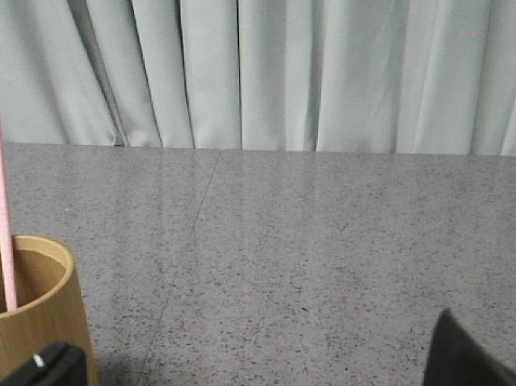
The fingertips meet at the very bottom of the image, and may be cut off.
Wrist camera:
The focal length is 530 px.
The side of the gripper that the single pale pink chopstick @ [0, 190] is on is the left.
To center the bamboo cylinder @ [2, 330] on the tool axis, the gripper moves 12.3 centimetres left and 6.9 centimetres down.
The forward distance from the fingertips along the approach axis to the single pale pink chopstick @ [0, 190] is 20.8 centimetres.
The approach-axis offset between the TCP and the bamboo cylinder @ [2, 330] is 13.4 centimetres.
